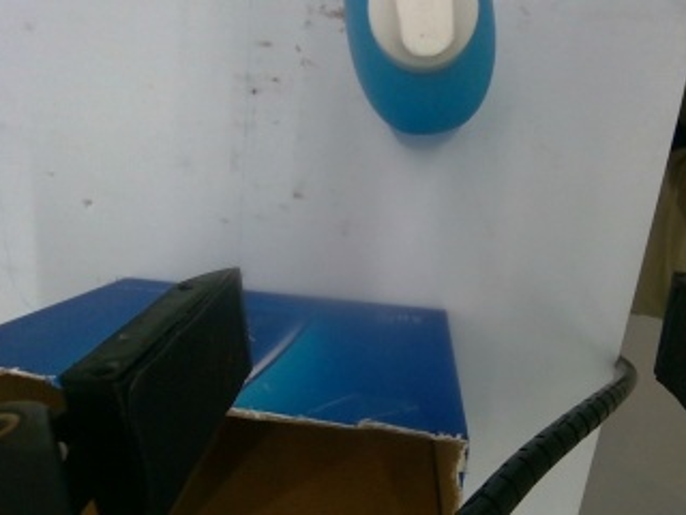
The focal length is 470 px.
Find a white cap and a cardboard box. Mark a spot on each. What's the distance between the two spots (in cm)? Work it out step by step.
White cap: pixel (423, 28), depth ~ 12.9 cm
Cardboard box: pixel (344, 440), depth ~ 33.5 cm
Gap in the image plane ~ 20.1 cm
Depth gap = 33.5 - 12.9 = 20.6 cm
Straight-line distance = sqrt(gap in the image plane**2 + depth gap**2) = sqrt(20.1**2 + 20.6**2) = 28.8 cm
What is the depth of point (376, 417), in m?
0.197
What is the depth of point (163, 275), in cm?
34.4
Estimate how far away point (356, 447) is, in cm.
32.8
